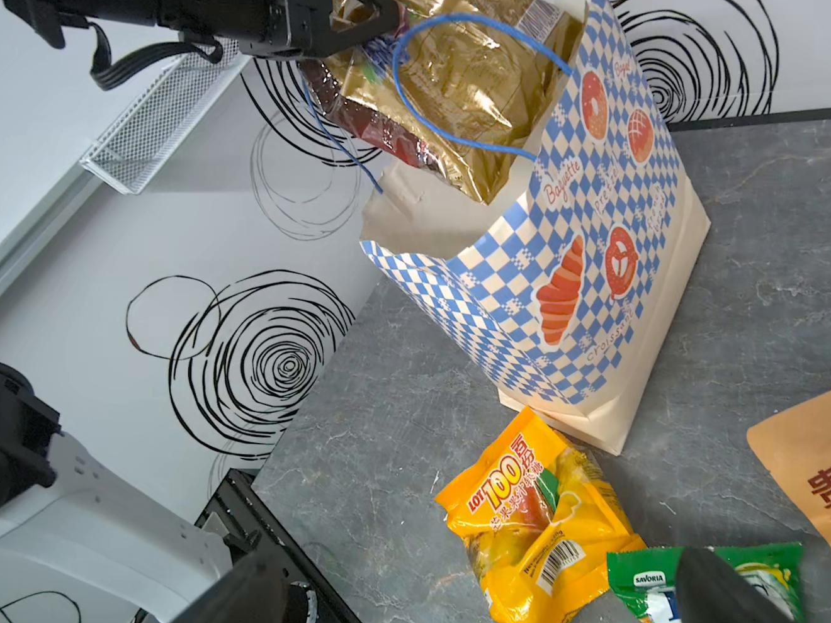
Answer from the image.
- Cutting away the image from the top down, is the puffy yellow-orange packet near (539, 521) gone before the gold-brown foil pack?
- no
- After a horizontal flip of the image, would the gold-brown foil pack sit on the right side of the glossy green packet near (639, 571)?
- yes
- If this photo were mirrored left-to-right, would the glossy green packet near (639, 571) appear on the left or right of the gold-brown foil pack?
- left
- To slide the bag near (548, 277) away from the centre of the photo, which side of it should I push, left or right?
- left
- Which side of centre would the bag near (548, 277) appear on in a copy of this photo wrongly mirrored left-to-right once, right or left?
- left
